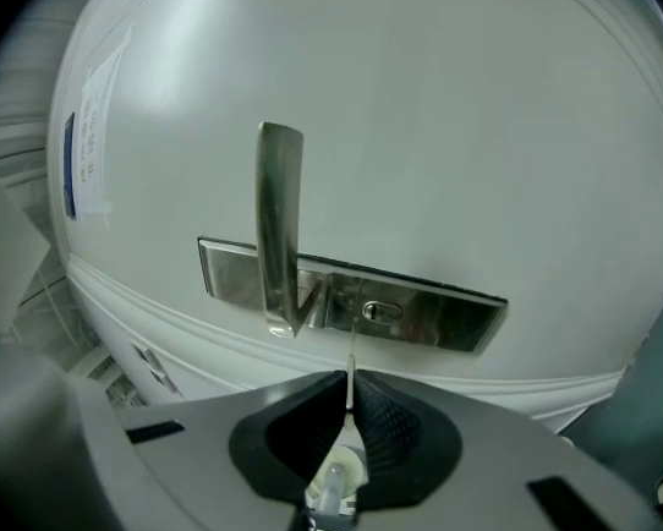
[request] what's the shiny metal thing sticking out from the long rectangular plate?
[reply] a door handle
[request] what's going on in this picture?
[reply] a gripper is holding a key up close to a white door with a shiny metal handle and lock plate.
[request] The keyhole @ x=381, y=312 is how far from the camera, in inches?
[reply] About 6.3 in.
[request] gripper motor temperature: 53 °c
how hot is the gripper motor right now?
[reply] 53 °c
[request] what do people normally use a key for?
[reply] locking and unlocking things
